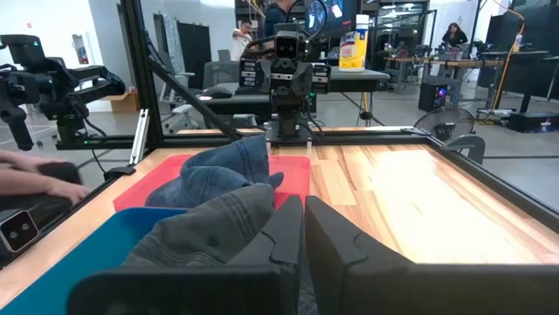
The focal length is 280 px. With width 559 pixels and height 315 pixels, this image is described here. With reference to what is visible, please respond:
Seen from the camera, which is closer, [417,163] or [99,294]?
[99,294]

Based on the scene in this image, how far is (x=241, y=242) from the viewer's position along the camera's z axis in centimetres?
23.9

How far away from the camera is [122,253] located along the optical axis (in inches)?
13.22

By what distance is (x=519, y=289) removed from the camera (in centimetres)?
3.5

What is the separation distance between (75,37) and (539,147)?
6117 mm

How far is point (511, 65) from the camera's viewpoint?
3.580 metres

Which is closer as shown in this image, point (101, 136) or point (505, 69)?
point (101, 136)

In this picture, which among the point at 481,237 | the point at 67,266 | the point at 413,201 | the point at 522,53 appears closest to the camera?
the point at 67,266

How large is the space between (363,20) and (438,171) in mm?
743

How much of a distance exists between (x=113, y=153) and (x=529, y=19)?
15.898ft

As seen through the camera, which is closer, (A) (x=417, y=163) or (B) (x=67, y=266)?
(B) (x=67, y=266)

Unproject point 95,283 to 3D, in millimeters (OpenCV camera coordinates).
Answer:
(-22, 15, 34)

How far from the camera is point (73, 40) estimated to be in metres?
4.138

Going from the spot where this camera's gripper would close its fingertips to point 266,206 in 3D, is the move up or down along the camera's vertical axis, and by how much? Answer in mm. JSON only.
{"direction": "down", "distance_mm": 26}

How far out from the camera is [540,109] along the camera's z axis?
373.7cm

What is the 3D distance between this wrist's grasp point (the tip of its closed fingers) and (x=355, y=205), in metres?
0.391

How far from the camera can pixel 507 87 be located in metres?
3.676

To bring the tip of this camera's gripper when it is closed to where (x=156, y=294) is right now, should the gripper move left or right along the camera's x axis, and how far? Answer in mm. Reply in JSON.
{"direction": "left", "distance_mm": 25}

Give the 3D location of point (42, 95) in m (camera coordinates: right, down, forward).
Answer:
(-0.581, -0.156, 0.691)

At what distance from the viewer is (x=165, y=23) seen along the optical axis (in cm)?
443.2

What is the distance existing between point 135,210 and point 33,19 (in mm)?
5077

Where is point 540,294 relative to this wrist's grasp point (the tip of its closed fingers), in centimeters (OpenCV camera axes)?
(2.2, -0.2, -7.4)

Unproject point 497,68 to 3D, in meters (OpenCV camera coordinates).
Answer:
(2.820, -1.158, 3.595)

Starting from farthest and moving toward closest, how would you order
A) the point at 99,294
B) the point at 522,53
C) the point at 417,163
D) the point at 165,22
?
the point at 165,22 > the point at 522,53 > the point at 417,163 > the point at 99,294

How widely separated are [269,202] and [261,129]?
2.126 feet

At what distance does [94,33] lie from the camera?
4.299m

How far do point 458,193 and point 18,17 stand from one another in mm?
5318
